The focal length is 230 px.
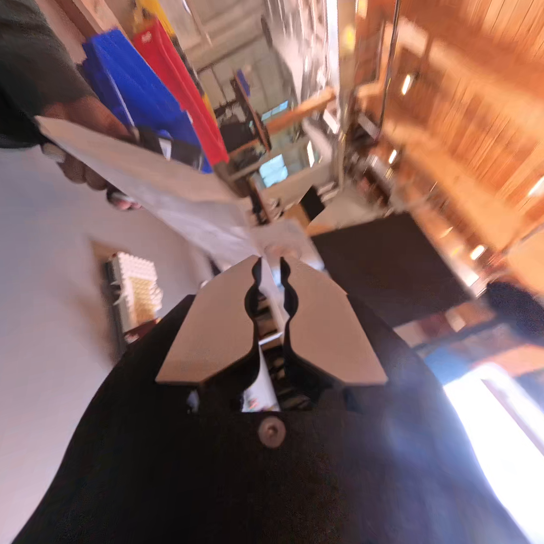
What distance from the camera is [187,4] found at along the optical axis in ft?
5.71

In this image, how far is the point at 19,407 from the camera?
0.18m

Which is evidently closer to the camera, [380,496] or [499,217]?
[380,496]

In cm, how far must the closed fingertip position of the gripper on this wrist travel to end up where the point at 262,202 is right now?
232.9

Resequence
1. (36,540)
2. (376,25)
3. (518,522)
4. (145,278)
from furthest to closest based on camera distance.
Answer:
(376,25), (518,522), (145,278), (36,540)

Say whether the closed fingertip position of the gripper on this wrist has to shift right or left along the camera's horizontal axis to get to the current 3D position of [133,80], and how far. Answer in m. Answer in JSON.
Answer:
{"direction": "left", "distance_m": 0.333}

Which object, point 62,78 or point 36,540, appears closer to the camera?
point 36,540

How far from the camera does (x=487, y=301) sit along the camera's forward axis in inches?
52.47

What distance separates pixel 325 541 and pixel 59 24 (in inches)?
31.35

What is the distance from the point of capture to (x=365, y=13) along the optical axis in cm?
309.5

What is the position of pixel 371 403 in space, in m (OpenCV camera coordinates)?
(0.026, 0.034, 0.059)

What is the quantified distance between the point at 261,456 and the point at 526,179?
3.70 m

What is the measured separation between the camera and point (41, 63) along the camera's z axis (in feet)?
0.73

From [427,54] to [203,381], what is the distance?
3.75m

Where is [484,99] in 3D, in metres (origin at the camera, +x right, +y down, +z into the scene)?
(2.295, -1.864, 2.464)

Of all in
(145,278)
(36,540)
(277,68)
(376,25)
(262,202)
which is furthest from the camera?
(277,68)

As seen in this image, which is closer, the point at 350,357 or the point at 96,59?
the point at 350,357

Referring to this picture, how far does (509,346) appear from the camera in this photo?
2488 millimetres

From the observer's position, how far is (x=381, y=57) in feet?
12.05

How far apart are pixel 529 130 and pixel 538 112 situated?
633 mm

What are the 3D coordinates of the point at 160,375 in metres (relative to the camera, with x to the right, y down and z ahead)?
(-0.032, 0.029, 0.065)

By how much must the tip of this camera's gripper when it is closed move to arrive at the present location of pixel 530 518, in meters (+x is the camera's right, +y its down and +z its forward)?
(0.427, 0.415, 0.233)

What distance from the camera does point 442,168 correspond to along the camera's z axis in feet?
10.17

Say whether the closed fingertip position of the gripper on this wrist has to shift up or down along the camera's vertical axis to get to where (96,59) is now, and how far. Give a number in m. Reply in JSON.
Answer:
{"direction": "up", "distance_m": 0.403}

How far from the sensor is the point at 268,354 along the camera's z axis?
220.0 cm

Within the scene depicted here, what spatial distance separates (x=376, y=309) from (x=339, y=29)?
4177 millimetres

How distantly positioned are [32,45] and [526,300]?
1.78m
